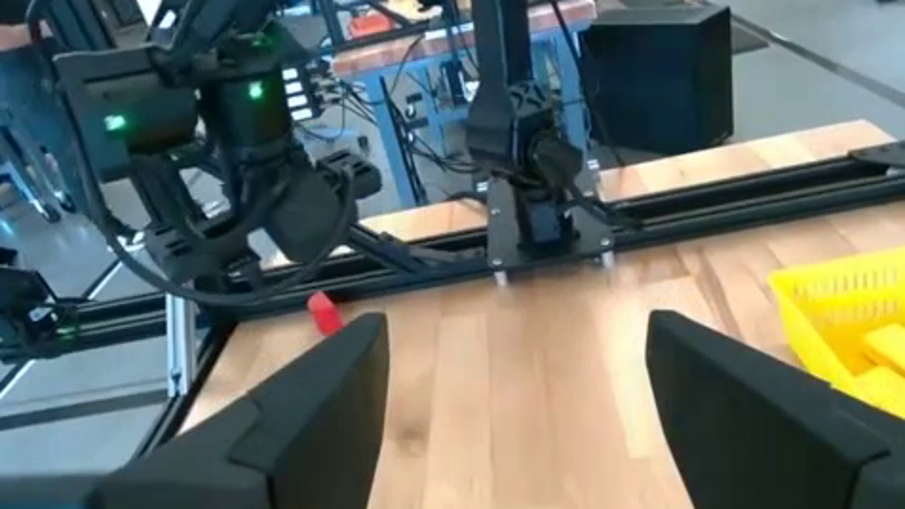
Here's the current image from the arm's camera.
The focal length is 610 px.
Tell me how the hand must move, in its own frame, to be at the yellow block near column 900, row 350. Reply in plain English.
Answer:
Move the gripper 27.6cm to the right, 16.0cm down and 25.5cm forward.
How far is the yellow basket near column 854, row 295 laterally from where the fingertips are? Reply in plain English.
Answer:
About 26.8cm to the right, I think.
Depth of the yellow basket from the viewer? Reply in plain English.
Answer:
44.1cm.
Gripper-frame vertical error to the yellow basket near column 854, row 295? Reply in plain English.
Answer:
You'd move 14.2cm down.
